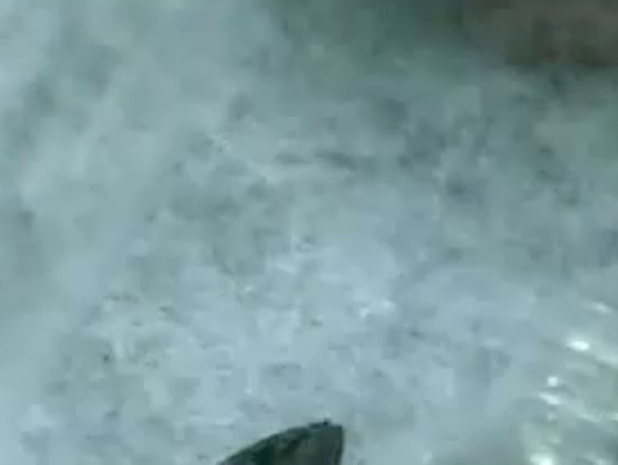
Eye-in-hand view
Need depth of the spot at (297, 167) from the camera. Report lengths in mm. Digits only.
123

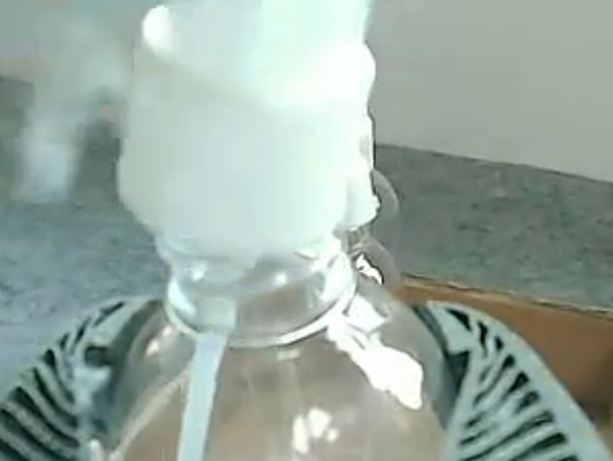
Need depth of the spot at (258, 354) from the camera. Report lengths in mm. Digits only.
104

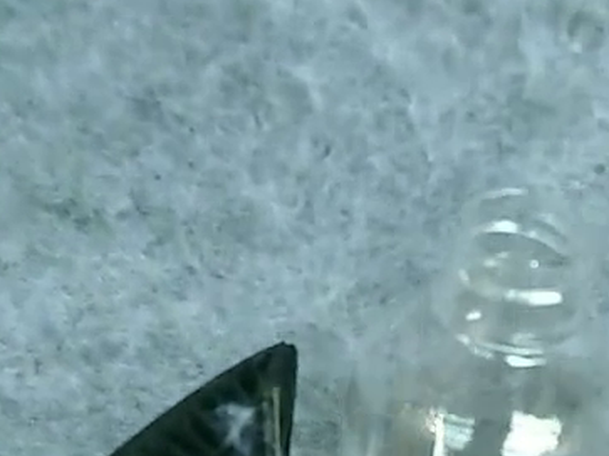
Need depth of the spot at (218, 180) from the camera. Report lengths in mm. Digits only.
119

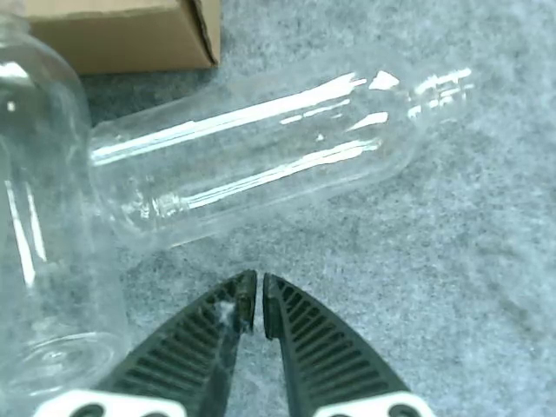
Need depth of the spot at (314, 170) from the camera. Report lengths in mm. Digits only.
141

